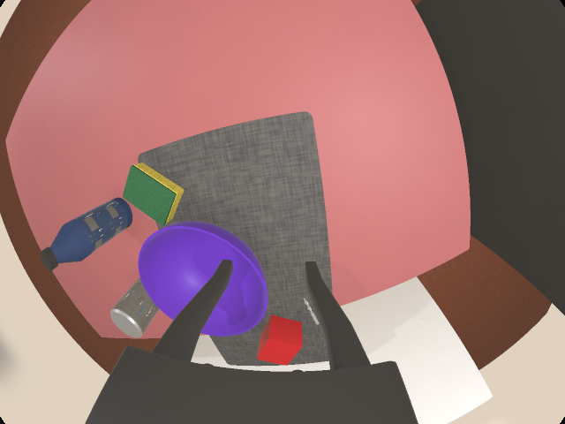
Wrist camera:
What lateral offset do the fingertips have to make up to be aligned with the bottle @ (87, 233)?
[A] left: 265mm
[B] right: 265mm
A
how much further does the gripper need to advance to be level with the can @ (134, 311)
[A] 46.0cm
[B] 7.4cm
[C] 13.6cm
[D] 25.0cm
B
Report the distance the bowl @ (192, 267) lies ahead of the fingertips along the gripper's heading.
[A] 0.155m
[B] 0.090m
A
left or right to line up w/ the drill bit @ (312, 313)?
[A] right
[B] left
A
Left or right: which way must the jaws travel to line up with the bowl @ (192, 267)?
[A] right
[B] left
B
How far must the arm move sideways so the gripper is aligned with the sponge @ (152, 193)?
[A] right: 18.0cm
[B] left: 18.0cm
B
